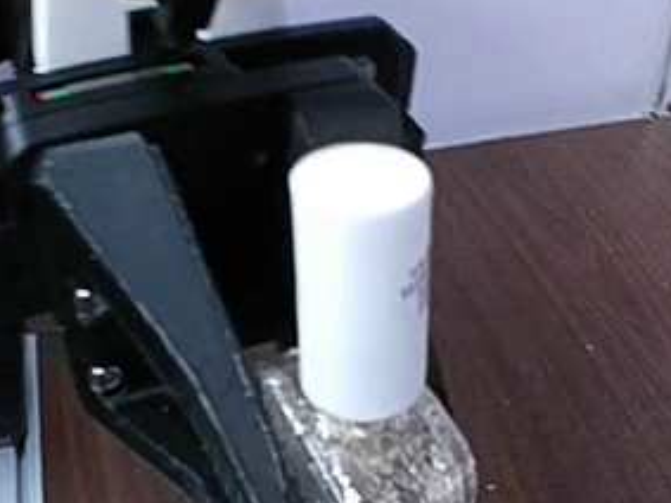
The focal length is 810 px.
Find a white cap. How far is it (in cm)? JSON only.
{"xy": [361, 195], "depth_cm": 8.3}
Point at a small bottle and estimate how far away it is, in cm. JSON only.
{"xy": [378, 456], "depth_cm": 9.9}
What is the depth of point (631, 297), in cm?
59.7
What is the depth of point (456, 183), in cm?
71.7
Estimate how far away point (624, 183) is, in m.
0.700
